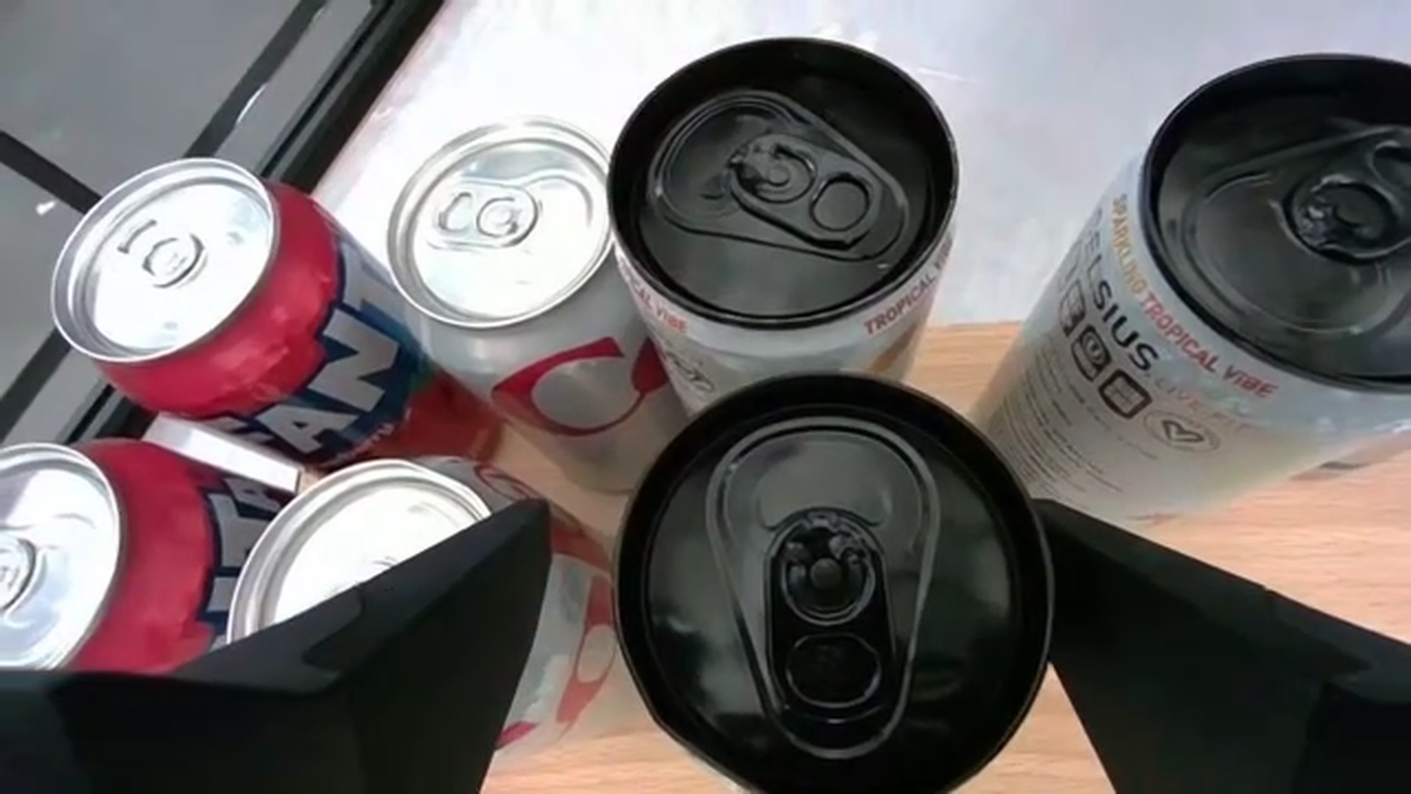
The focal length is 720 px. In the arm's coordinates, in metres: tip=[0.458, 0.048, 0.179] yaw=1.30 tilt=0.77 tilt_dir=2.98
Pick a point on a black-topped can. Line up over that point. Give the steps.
Black-topped can: pixel (827, 585)
Spot straight below the gripper: (777, 529)
Offset right in the picture ≈ 0.006 m
Offset up in the picture ≈ -0.012 m
Picture right, in the arm's axes = (cos(yaw), sin(yaw)) = (cos(1.30), sin(1.30)) = (0.267, 0.964)
Picture up, in the arm's axes = (-sin(yaw), cos(yaw)) = (-0.964, 0.267)
Move = offset right * picture right + offset up * picture up = 0.006 * (0.267, 0.964) + (-0.012) * (-0.964, 0.267) = (0.013, 0.003) m
Goal = tip + move = (0.458, 0.048) + (0.013, 0.003) = (0.471, 0.051) m
Distance to move = sqrt(0.013^2 + 0.003^2) = 0.013 m
Lined up to begin with (within 0.02 m)? 0.013 < 0.02, so yes
